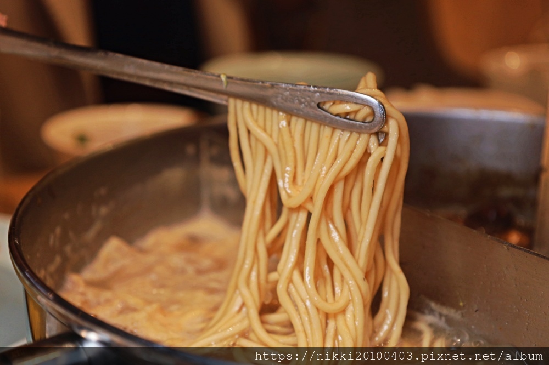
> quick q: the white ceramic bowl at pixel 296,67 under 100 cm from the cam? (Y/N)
Y
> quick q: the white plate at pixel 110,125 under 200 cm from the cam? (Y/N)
Y
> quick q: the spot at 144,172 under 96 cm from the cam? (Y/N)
Y
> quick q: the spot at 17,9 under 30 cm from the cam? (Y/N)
N
